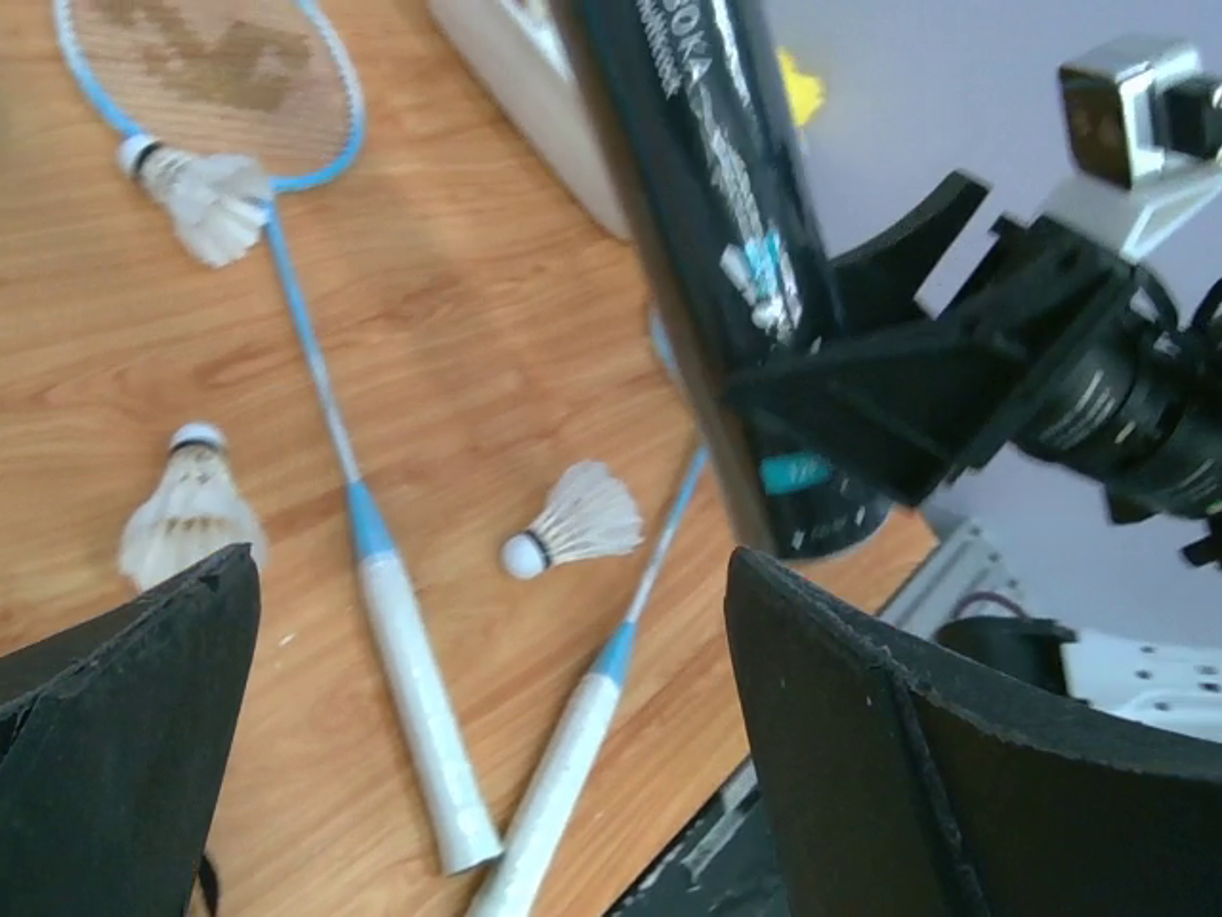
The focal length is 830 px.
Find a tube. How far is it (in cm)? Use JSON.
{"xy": [676, 65], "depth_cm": 25.6}
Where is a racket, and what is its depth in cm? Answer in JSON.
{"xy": [216, 75], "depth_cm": 54.3}
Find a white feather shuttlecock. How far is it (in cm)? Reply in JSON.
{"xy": [587, 524], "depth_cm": 49.2}
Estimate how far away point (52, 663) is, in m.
0.090
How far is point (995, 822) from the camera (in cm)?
7.0
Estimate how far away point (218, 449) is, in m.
0.411
